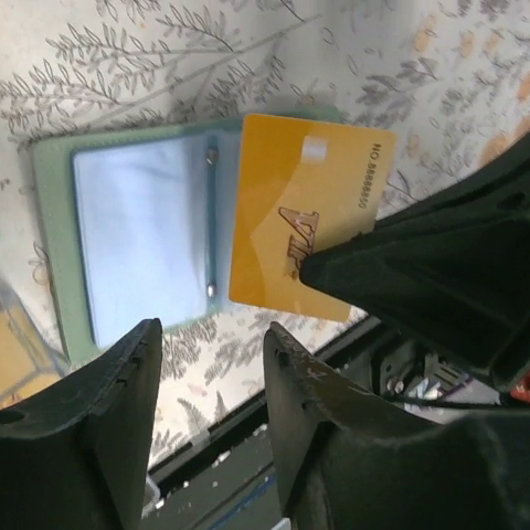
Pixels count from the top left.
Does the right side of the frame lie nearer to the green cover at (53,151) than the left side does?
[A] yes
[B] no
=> B
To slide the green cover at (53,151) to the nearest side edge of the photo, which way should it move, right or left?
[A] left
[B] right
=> A
